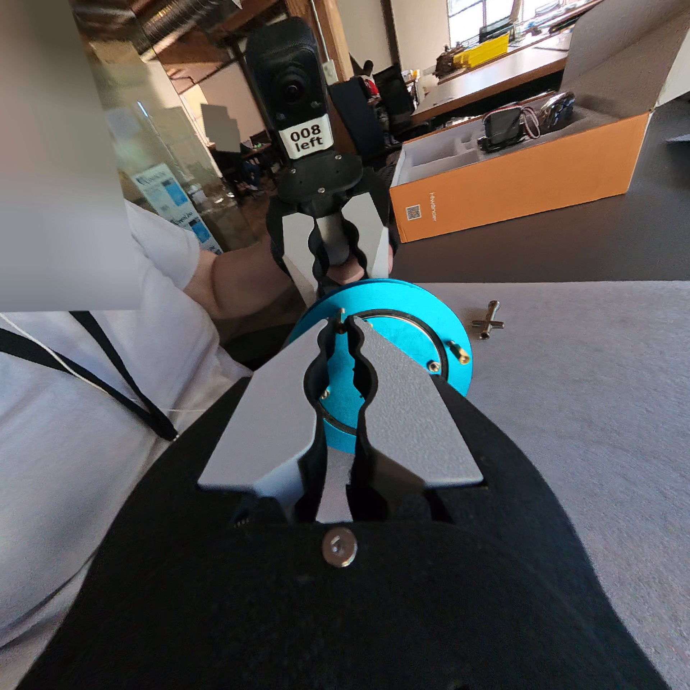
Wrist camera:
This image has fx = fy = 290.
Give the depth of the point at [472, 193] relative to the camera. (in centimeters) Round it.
40
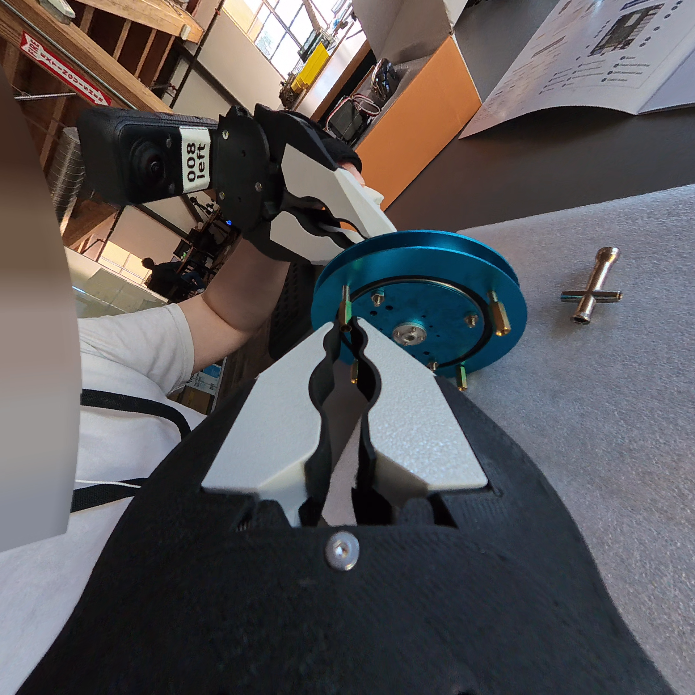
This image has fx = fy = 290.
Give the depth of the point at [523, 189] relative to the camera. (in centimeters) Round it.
25
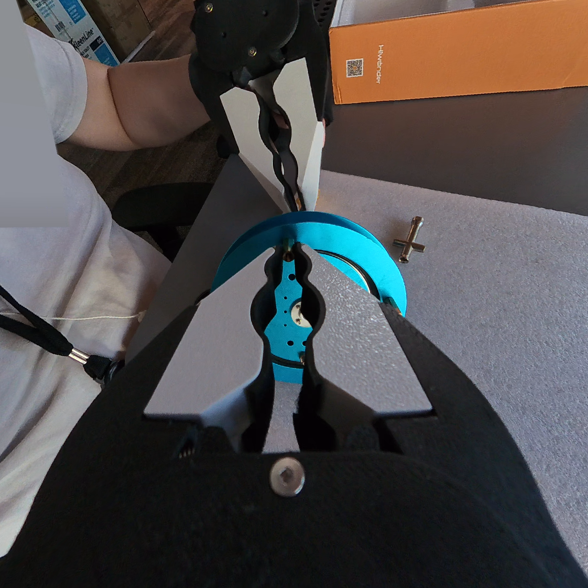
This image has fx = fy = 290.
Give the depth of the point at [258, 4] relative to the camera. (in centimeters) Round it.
17
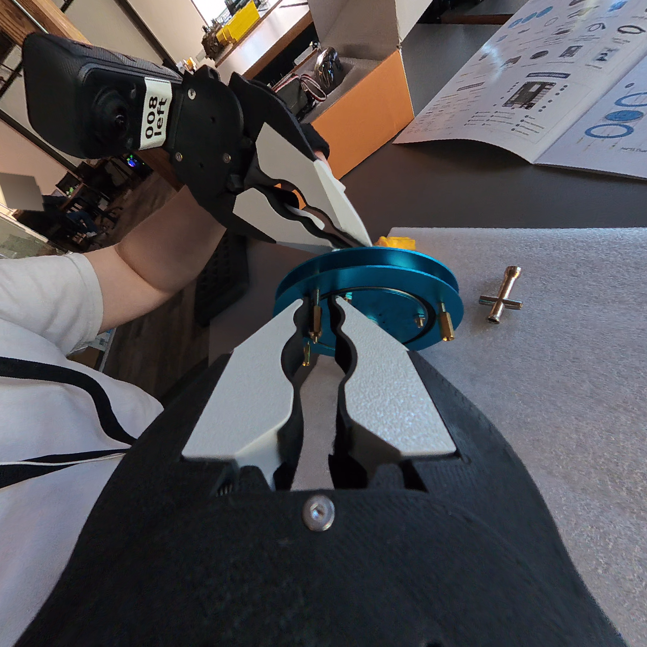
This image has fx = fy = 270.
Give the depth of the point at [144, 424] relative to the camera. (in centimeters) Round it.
33
